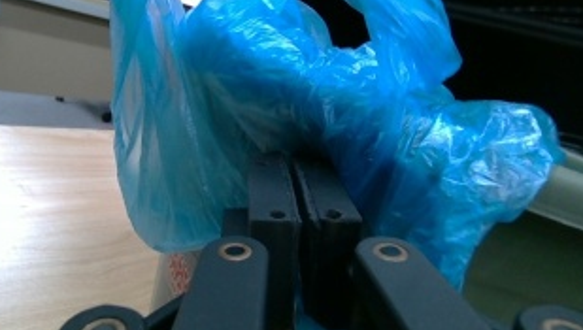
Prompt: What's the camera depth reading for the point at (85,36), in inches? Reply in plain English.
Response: It's roughly 59.4 inches from the lens.

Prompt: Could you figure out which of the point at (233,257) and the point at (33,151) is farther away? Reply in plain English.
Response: The point at (33,151) is more distant.

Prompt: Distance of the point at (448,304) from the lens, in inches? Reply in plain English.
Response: Looks like 2.4 inches.

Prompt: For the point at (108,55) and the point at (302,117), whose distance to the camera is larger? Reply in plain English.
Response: The more distant is the point at (108,55).

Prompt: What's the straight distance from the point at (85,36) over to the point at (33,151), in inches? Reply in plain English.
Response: ~50.6 inches

